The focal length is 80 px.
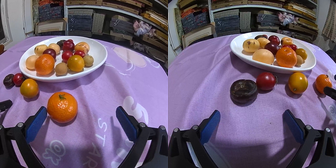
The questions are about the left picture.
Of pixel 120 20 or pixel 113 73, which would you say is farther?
pixel 120 20

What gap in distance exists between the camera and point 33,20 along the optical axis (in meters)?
1.023

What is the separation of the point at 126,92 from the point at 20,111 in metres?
0.217

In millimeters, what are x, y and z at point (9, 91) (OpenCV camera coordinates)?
(-192, 19, 153)

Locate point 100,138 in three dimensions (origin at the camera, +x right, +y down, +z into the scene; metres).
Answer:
(0.026, 0.082, 0.106)

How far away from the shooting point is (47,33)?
118.7 cm

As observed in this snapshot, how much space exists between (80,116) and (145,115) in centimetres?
13.0

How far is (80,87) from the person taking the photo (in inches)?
6.79

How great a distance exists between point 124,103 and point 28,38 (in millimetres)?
730

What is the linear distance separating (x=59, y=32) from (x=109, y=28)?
82.4 centimetres

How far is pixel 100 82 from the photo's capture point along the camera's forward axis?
0.606 feet

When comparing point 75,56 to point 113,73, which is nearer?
point 75,56

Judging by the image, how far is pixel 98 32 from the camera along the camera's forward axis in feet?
3.737

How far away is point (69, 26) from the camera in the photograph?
1.152 m

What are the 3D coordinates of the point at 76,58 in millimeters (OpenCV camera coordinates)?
(-16, -55, 171)

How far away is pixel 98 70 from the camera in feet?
0.692

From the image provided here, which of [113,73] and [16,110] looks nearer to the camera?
[16,110]

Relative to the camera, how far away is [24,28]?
0.950 metres

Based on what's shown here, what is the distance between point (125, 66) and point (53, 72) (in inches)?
8.32

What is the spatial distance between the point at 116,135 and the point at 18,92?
221mm

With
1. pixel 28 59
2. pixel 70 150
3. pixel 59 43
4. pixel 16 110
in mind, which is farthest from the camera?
pixel 59 43

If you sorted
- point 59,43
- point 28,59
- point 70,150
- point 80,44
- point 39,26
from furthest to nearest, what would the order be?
1. point 39,26
2. point 59,43
3. point 80,44
4. point 28,59
5. point 70,150

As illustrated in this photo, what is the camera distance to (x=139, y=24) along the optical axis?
773mm
